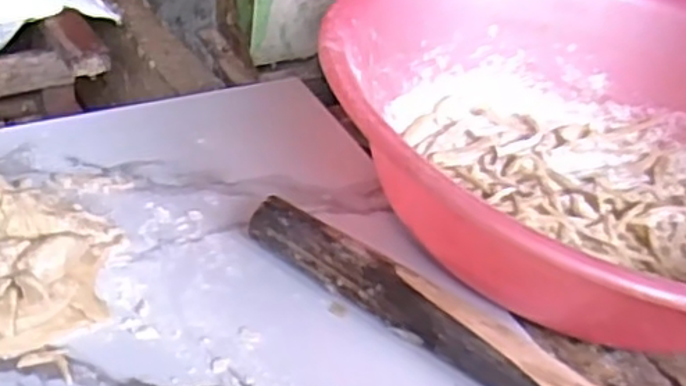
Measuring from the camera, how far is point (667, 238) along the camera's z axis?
0.628 m

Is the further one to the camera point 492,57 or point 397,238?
point 492,57

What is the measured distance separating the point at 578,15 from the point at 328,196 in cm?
29.3

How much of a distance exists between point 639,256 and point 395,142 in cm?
23.4

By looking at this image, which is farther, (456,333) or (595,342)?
(595,342)

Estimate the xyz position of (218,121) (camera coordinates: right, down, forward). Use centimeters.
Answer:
(-10.4, -6.0, 68.3)

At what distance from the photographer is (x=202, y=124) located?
679 mm

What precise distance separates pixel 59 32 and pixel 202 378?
2.331ft

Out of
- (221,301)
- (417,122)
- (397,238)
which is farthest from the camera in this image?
(417,122)

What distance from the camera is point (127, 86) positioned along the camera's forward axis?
4.285ft

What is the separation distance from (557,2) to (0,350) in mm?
537

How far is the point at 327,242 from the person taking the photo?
0.532 m

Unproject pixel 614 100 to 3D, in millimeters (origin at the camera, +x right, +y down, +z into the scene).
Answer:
(243, -84, 762)

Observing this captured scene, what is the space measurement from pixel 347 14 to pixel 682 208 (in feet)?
0.970

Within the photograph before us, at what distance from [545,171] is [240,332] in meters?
0.281

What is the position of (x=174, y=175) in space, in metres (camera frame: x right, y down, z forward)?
(-0.129, -0.013, 0.623)

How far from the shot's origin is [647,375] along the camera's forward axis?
1.798 feet

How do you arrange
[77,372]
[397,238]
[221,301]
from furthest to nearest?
[397,238] > [221,301] > [77,372]

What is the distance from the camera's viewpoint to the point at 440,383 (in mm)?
497

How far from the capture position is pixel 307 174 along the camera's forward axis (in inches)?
25.23

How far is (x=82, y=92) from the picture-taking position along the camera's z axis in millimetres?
1361

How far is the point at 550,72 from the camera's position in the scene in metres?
0.766

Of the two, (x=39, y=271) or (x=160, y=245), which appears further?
(x=160, y=245)
